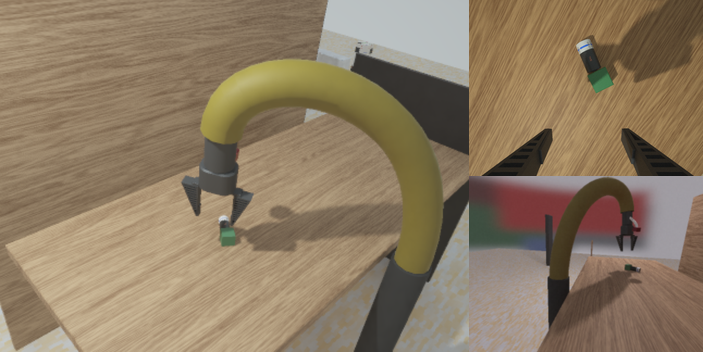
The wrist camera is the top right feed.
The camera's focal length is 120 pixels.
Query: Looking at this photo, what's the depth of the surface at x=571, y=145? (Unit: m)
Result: Roughly 0.234 metres
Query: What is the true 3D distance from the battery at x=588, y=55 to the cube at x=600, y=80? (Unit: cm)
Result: Roughly 4.4 centimetres
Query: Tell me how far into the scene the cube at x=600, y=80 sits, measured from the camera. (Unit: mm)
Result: Roughly 186 millimetres
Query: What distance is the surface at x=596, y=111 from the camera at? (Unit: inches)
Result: Roughly 8.8 inches
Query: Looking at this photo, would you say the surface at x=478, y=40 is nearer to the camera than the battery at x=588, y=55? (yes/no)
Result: No
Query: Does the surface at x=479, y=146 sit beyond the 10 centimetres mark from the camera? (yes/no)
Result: Yes
